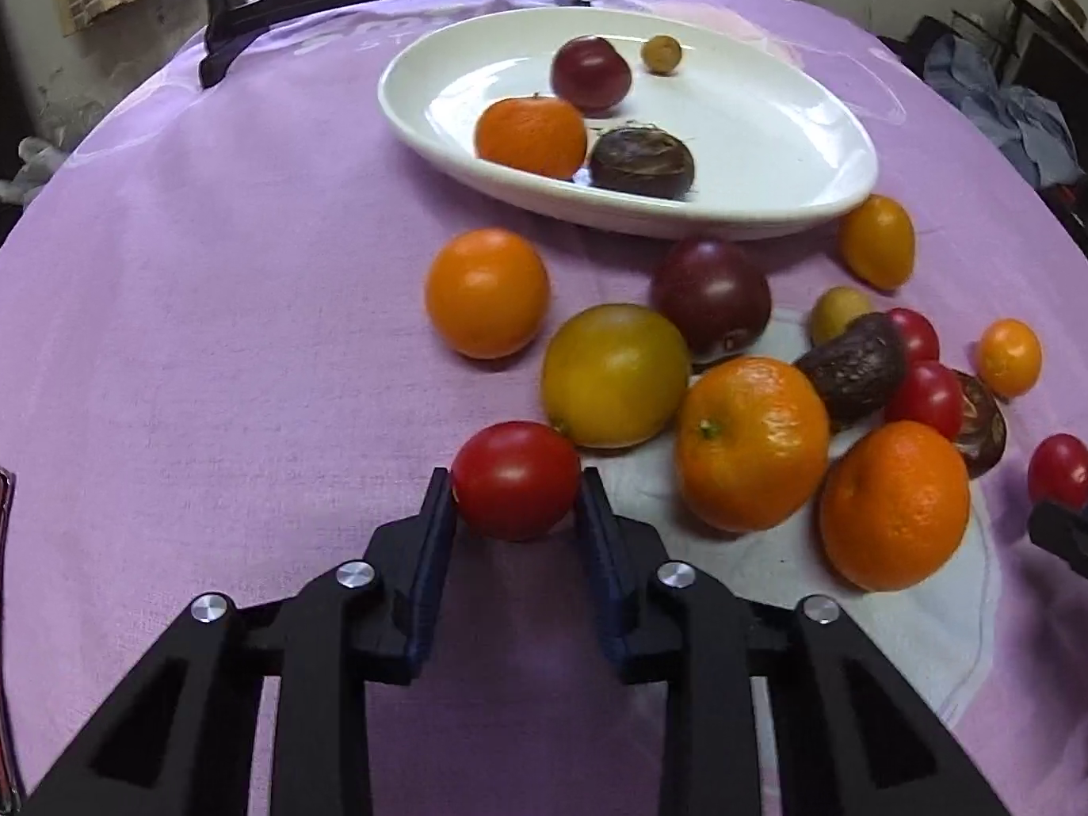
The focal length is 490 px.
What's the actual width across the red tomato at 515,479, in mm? Something like 29mm.
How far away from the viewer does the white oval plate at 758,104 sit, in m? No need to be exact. It's about 0.25m away.
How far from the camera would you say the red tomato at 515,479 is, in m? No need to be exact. The depth is 0.10m.
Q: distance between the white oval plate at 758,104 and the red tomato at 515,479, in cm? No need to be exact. The distance is about 28cm.
